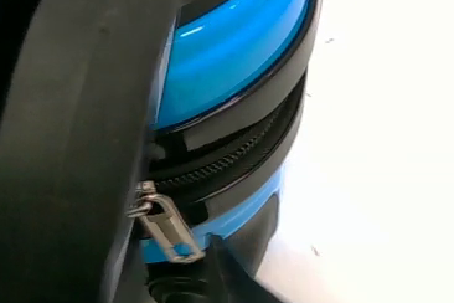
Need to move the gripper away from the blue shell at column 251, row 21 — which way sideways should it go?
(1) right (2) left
2
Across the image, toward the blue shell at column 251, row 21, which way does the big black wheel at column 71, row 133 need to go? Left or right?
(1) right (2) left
1
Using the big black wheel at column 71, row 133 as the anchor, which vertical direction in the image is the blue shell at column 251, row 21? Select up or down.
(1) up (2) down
1
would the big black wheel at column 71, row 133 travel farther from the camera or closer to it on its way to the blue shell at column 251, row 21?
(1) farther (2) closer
1
